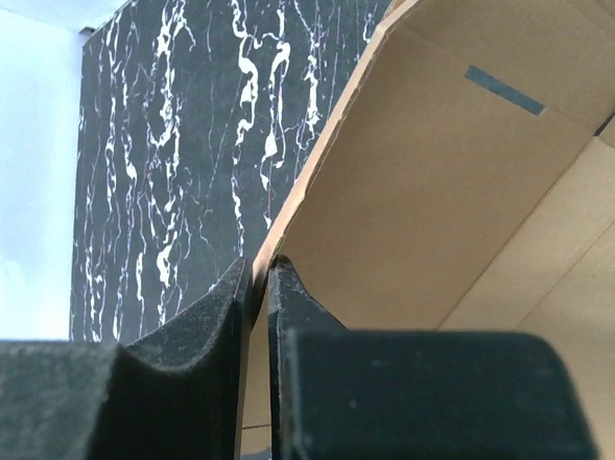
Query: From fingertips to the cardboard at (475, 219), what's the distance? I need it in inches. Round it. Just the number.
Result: 4
